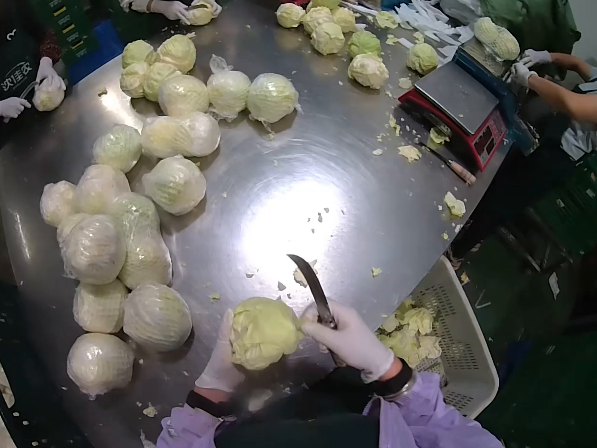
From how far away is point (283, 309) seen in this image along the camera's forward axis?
0.400 meters

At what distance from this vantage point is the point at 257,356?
372 mm

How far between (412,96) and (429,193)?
0.972 feet

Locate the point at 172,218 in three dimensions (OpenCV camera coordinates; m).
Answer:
(-0.294, -0.012, 0.641)

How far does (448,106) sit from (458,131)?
0.249 feet

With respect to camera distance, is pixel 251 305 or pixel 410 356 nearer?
pixel 251 305

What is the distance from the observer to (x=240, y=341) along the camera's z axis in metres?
0.377

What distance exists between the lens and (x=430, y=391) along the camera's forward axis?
32.2 cm

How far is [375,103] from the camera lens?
2.651ft

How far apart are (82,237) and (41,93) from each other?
75.8 centimetres

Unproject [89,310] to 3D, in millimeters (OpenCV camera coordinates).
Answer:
(-383, 167, 423)

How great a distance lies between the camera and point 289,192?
0.676m

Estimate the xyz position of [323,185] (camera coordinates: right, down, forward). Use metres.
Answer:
(0.061, -0.092, 0.693)

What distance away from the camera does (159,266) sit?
523mm

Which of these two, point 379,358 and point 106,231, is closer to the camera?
point 379,358

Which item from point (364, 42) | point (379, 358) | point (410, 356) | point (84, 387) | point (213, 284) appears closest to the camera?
point (379, 358)

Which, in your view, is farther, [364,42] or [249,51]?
[249,51]

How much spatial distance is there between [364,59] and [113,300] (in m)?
0.909

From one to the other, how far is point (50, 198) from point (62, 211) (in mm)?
50

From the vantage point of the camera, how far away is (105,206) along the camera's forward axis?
53.8 cm

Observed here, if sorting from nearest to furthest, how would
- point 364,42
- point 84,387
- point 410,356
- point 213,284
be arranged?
point 84,387 < point 213,284 < point 364,42 < point 410,356

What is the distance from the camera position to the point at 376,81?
788 millimetres

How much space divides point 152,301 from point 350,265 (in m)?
0.407
